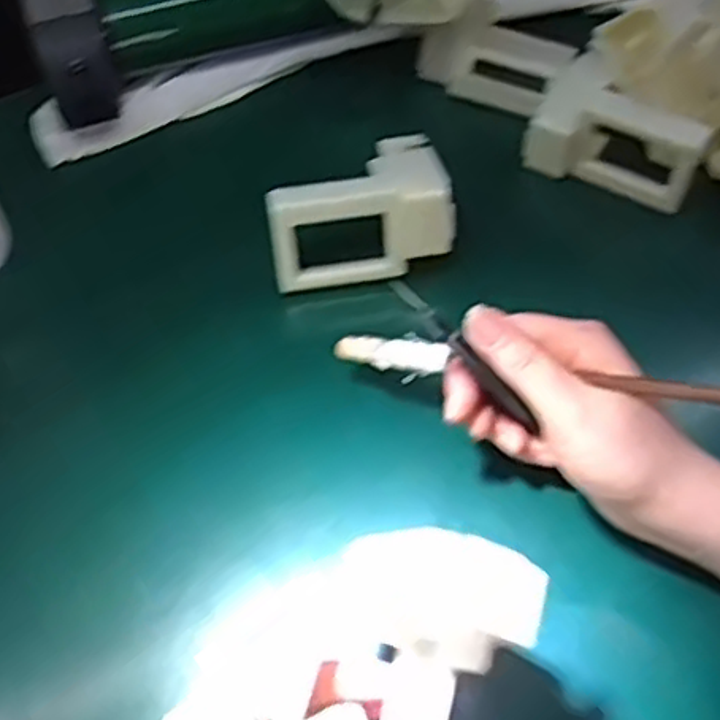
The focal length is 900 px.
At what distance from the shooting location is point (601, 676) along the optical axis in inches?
15.85

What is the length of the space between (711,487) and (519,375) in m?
0.091

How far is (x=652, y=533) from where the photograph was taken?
396mm

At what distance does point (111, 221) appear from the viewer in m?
0.555

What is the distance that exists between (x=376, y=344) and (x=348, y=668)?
6.03 inches

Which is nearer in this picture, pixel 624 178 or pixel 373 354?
pixel 373 354

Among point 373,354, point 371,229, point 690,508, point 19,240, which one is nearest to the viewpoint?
point 690,508

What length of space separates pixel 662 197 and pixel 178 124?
0.306 meters

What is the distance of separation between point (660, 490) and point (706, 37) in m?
0.260

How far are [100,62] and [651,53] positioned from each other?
0.329 m

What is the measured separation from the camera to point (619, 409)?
37.9cm

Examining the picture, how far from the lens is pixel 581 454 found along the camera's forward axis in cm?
38.2

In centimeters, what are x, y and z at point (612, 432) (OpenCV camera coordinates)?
(10.4, 2.9, 37.8)

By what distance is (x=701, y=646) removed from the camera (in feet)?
1.351

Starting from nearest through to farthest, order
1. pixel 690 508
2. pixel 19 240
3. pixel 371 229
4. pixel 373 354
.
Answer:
pixel 690 508 → pixel 373 354 → pixel 371 229 → pixel 19 240

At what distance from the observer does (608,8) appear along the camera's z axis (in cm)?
63.1

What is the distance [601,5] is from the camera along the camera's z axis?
63.3 centimetres

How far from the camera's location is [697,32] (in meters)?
0.482

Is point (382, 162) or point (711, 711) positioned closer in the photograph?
point (711, 711)

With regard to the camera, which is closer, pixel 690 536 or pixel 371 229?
pixel 690 536

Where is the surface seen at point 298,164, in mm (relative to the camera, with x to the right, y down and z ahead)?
(-41, -132, 593)

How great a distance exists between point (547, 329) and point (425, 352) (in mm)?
64

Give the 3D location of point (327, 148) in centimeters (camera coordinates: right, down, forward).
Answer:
(-2.2, -14.5, 60.3)
